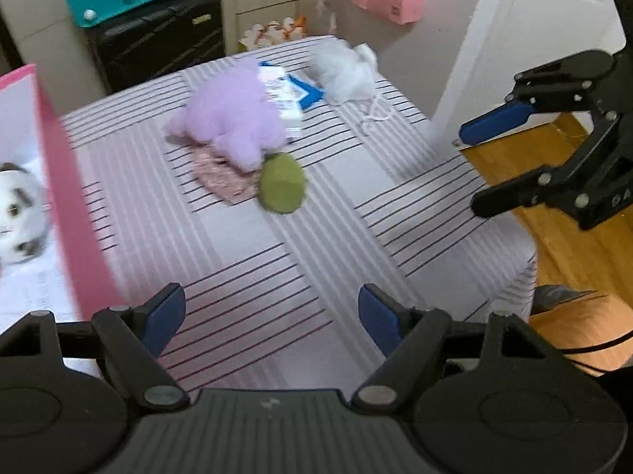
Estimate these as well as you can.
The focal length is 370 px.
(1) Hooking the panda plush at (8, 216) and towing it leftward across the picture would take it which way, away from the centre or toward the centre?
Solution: away from the centre
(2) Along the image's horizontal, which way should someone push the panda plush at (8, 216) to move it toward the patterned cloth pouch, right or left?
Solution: right
